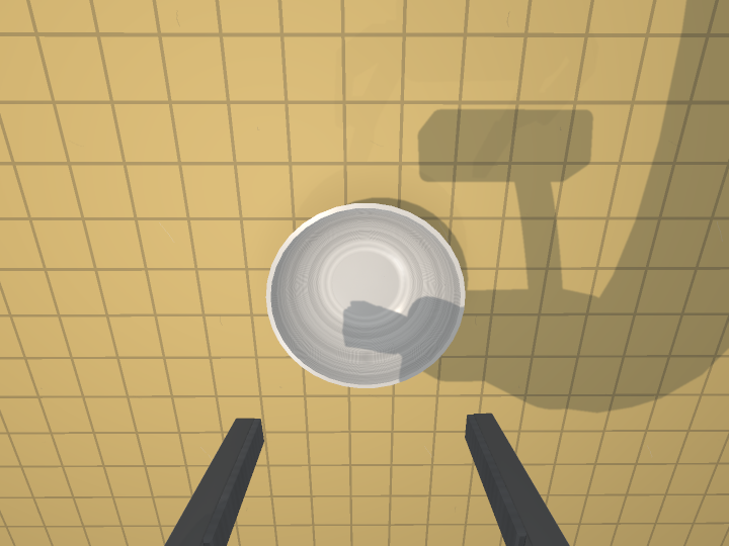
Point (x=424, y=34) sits 20.7 cm from the camera.
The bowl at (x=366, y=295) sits 25.4 cm from the camera.
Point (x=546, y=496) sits 32.1 cm from the camera.
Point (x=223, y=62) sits 21.1 cm from the camera.
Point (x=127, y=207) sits 23.8 cm from the camera.
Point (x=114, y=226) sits 24.2 cm from the camera.
